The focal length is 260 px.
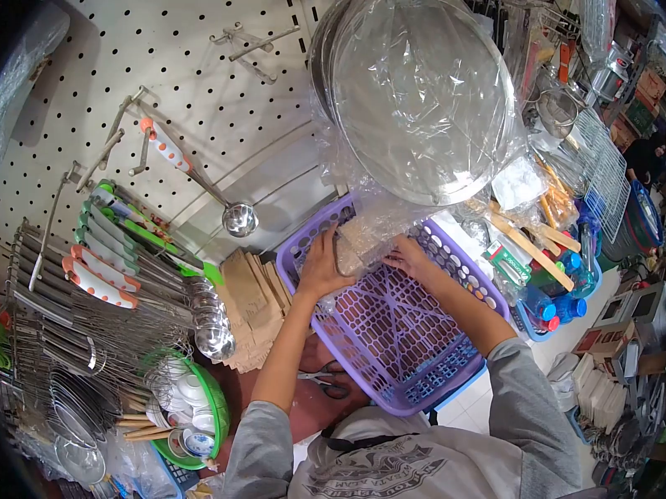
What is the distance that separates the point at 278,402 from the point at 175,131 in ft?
1.356

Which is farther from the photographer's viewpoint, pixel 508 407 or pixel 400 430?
pixel 400 430

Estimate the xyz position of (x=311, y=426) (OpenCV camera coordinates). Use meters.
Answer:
(-0.060, 0.434, 0.521)

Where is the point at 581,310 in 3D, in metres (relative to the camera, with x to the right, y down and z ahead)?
(0.664, 0.166, 0.428)

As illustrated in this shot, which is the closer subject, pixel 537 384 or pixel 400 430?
pixel 537 384

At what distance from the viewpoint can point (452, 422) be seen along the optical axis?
1.019 meters

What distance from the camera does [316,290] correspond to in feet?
1.561

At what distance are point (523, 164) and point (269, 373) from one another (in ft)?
2.649

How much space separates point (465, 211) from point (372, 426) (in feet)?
1.823

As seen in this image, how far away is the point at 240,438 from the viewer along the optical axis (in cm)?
27.1

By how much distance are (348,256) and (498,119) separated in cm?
40.8

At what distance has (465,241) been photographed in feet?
1.890

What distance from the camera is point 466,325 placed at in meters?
0.386

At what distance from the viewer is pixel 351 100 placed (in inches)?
9.34

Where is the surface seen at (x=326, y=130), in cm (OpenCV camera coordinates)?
(-0.9, -13.7, 27.4)

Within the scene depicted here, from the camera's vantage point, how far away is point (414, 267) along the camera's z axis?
489 mm

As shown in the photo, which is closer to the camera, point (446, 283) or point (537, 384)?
point (537, 384)

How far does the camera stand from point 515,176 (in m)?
0.545

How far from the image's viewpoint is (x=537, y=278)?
65.4 centimetres

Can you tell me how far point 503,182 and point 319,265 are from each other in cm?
51.0

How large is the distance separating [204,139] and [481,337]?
0.510 metres
